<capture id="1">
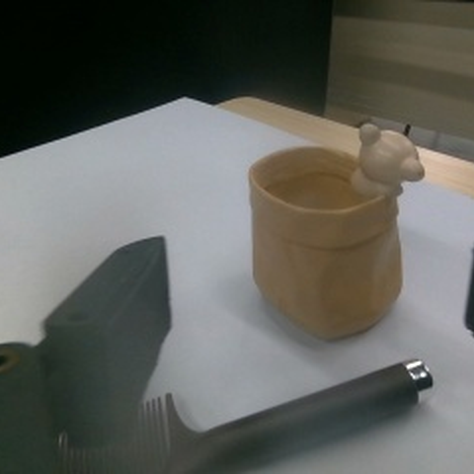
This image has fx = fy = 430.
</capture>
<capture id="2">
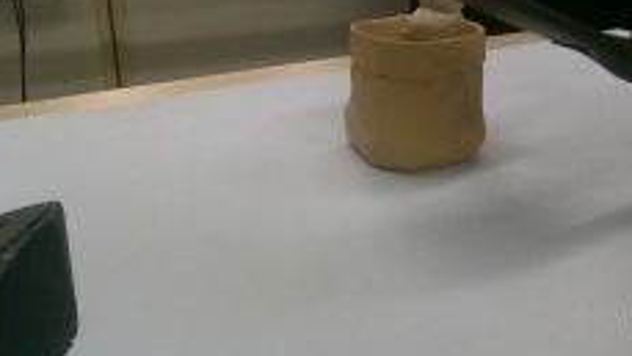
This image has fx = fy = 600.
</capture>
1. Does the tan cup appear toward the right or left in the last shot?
right
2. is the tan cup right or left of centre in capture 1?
right
